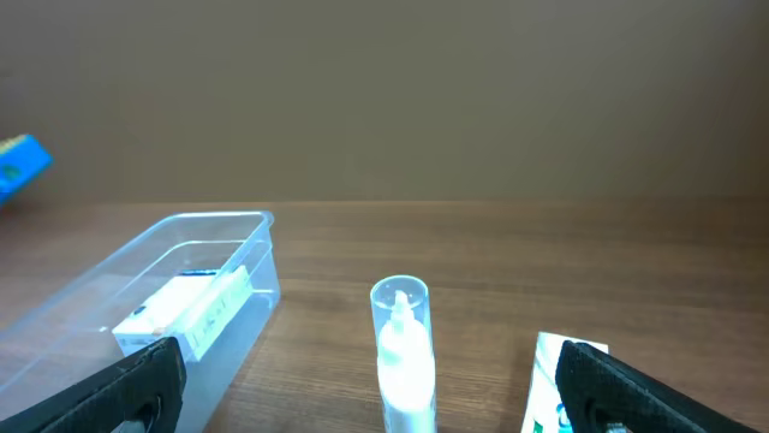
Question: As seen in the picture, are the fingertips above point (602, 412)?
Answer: yes

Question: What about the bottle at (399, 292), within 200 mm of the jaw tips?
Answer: yes

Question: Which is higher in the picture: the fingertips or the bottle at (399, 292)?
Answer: the bottle at (399, 292)

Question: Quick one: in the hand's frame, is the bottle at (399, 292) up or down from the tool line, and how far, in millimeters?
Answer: 45 mm down

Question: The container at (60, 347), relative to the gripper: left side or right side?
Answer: left

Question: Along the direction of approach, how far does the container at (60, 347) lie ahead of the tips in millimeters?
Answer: 160 mm

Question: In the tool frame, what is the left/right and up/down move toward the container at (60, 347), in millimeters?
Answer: 253 mm left; 149 mm down

